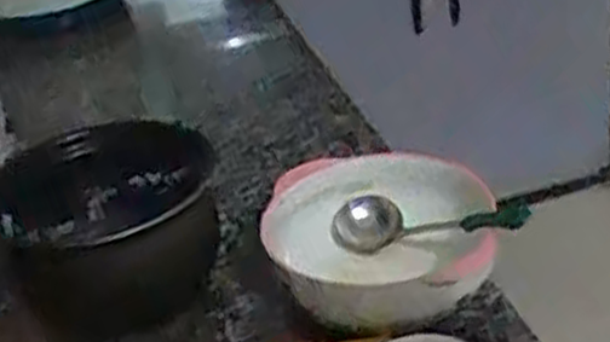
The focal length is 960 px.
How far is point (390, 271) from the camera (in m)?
0.818
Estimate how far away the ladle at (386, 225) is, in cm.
85.5
